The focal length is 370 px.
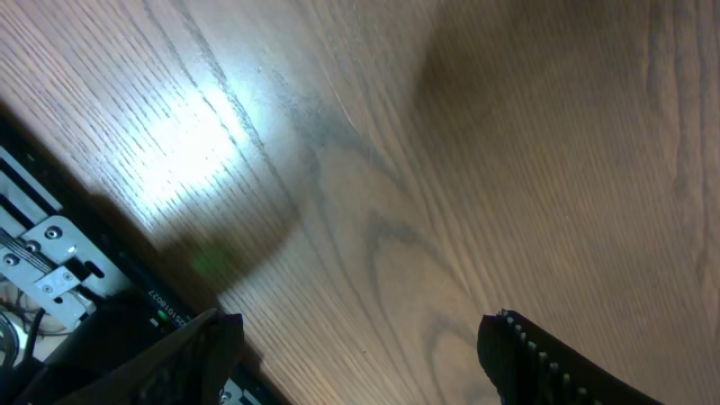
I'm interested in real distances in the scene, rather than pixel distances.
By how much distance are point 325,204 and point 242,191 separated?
0.06 m

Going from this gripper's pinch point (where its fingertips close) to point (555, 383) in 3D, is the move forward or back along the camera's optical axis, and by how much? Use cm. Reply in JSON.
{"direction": "back", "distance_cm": 2.6}

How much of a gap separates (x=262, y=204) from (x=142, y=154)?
9.0 cm

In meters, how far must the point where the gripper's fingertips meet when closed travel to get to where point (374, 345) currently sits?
0.25

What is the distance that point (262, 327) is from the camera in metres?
0.32

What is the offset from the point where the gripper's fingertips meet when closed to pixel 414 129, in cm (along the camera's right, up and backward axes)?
(3.7, 8.5, -16.3)

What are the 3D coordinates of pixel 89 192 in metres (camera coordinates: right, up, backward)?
(-0.200, 0.008, -0.264)

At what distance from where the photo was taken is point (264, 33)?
23.1cm

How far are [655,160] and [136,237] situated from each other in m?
0.40

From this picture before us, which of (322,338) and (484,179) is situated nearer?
(484,179)

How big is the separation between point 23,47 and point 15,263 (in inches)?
5.47

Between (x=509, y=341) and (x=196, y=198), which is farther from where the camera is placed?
(x=196, y=198)

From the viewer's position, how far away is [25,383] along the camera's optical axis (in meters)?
0.21

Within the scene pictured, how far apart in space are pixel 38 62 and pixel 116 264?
140 mm

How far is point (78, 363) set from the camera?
0.773 ft

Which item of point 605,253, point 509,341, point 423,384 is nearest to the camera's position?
point 509,341

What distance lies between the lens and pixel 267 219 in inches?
10.98

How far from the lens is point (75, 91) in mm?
238

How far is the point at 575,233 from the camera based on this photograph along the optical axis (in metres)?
0.30

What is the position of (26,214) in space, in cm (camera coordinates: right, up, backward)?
(-22.9, -0.8, -24.6)

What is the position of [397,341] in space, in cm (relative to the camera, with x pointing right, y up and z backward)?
(3.2, -12.5, -32.9)

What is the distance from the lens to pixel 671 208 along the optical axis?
0.29 meters

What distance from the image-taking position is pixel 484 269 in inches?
11.99

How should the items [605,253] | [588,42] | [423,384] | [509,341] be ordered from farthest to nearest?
[423,384] → [605,253] → [588,42] → [509,341]

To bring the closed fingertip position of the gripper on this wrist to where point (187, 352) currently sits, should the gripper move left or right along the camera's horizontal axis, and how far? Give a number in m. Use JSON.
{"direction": "left", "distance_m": 0.035}

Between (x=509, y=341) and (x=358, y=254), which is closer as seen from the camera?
(x=509, y=341)

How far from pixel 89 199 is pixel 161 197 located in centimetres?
5.3
